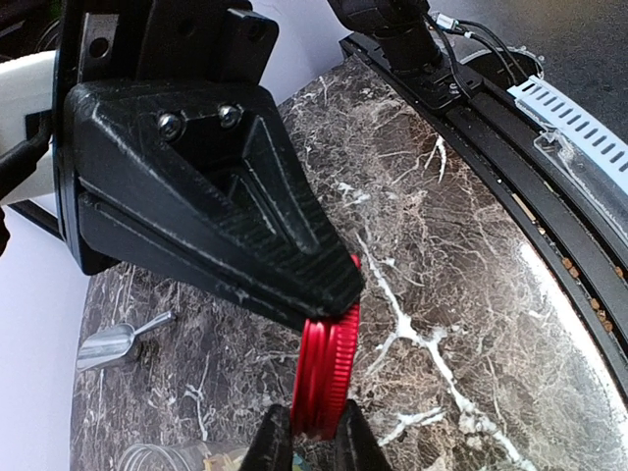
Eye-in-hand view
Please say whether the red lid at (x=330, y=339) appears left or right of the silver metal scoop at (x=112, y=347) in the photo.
right
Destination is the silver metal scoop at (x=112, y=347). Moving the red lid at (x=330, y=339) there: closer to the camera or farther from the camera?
farther
